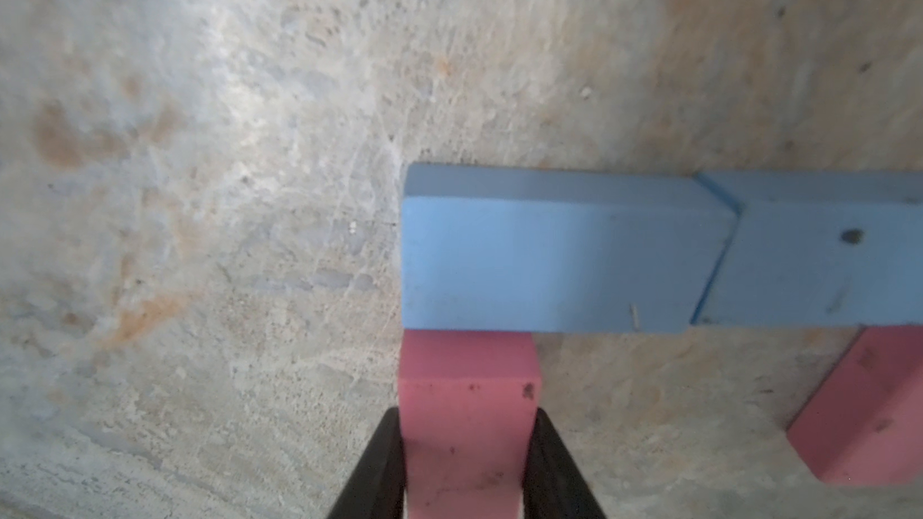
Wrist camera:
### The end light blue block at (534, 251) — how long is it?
I'd say 6 centimeters.

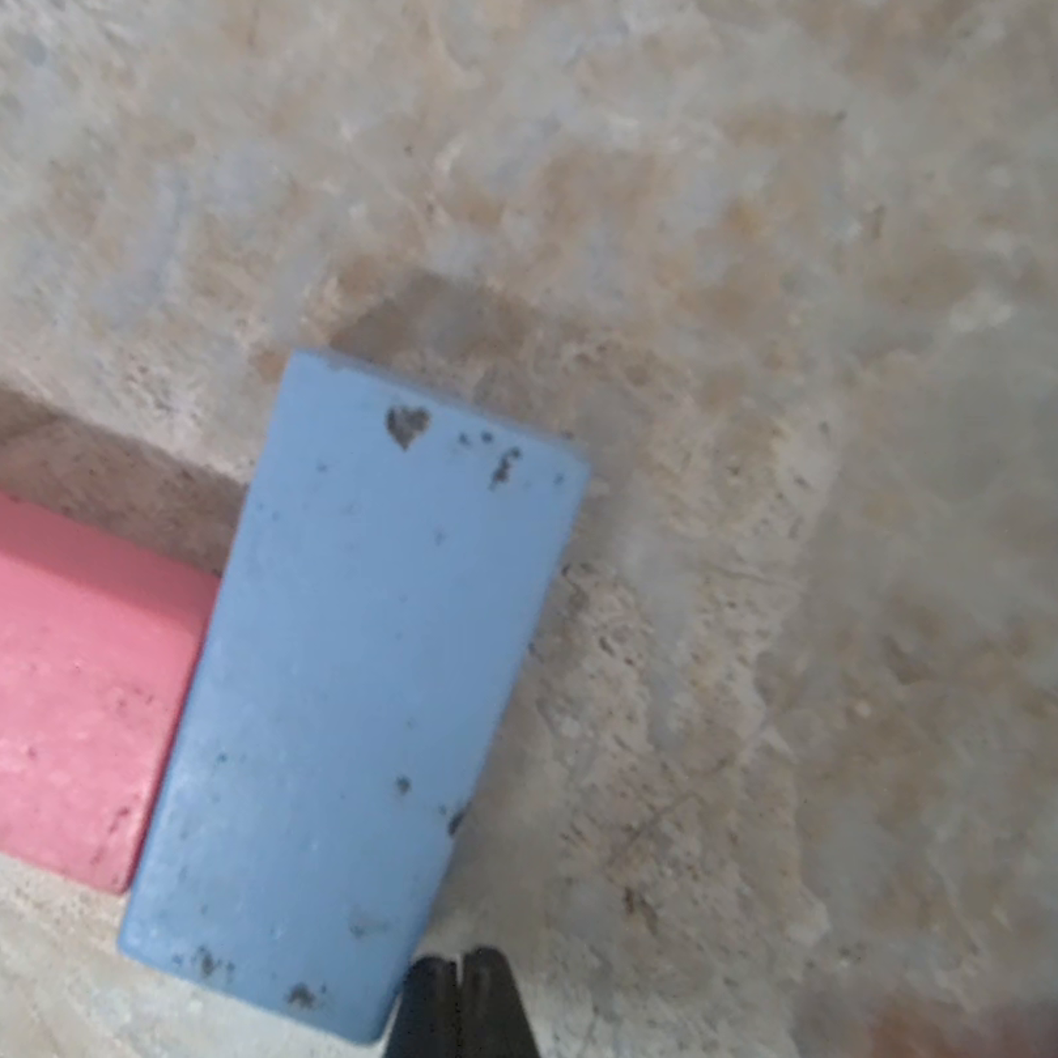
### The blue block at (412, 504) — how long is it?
I'd say 6 centimeters.

